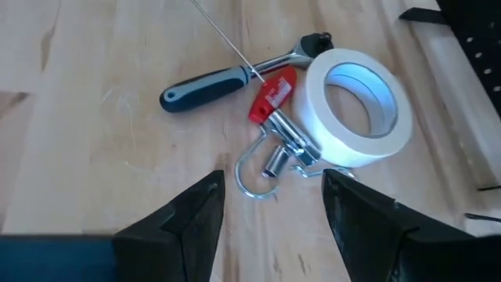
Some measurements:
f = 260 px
the clamp at (298, 143) offset from the jaw tips along pointing direction (inches): 4.4
lateral gap from the fingertips to the clamp at (298, 143) (inches): right 1.3
